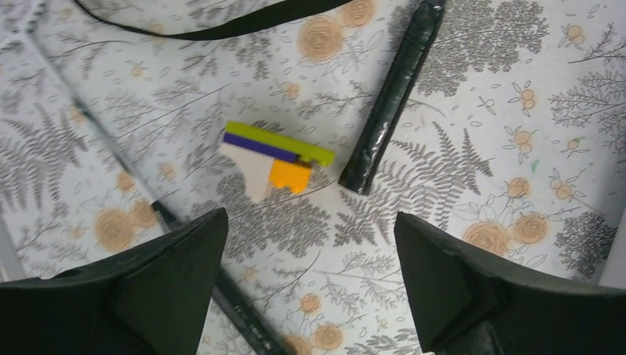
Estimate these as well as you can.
Reading the photo left to right like a line of English text, do you come to the cloth at pixel (503,166) after or before the photo's centre?
after
If someone wants to set a spoon beside the thin black strap at pixel (261,21) on the side opposite the gripper, which side, left or right, in the camera's view should they use?
left
If a marble started at the cloth at pixel (503,166) and rolled straight toward the right edge of the photo, would it cross the photo's centre line?
no
